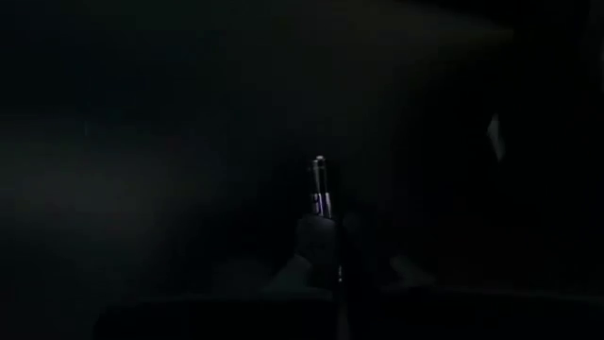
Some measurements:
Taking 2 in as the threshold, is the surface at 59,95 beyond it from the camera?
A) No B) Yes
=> B)
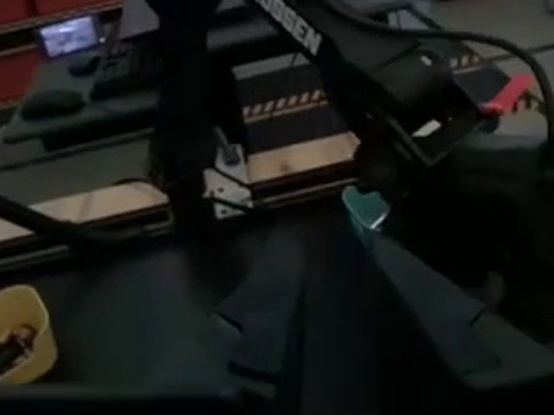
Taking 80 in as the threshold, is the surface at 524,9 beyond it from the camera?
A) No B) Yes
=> B)
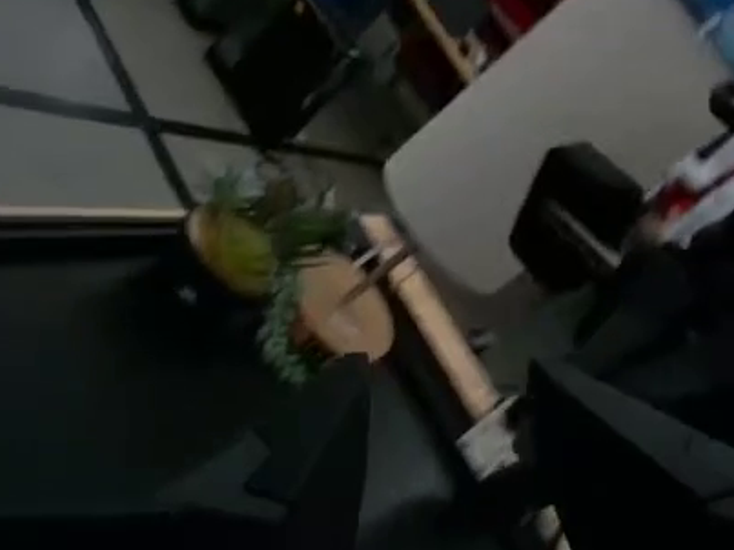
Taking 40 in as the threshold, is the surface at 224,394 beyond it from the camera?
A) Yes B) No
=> B)
